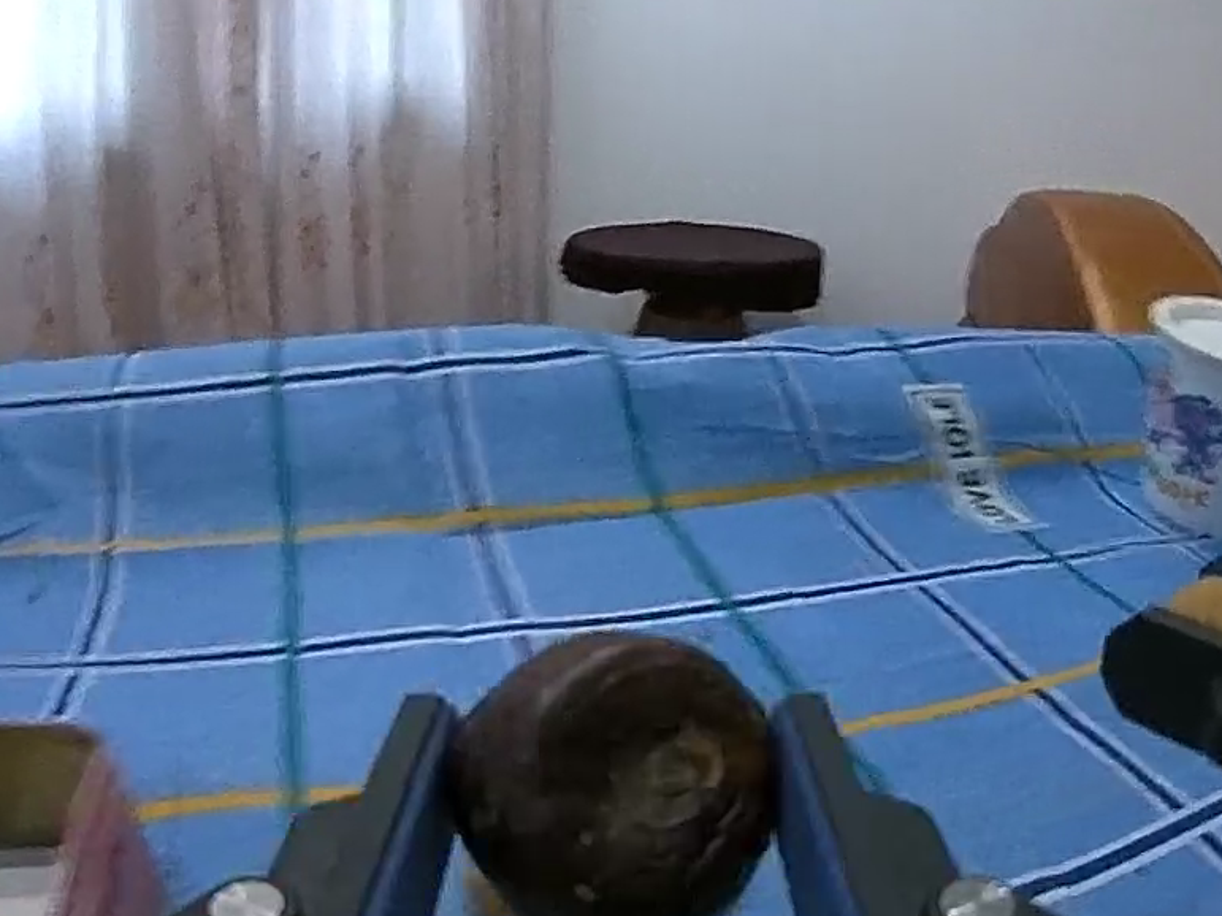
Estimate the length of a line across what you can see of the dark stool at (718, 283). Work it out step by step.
Real size ≈ 58.0 cm
Edge pixels: (560, 273), (821, 290)
Size in the image = √((821 − 560)² + (290 − 273)²) = 262 px
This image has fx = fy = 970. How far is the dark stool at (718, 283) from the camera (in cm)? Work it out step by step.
Depth = focal length × real size / size in the image = 970 × 58.0 / 262 = 214.7 cm
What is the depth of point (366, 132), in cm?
178.8
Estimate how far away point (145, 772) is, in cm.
24.5
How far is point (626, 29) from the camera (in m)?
2.395
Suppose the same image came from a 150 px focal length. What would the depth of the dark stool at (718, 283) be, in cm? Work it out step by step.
Depth = focal length × real size / size in the image = 150 × 58.0 / 262 = 33.2 cm
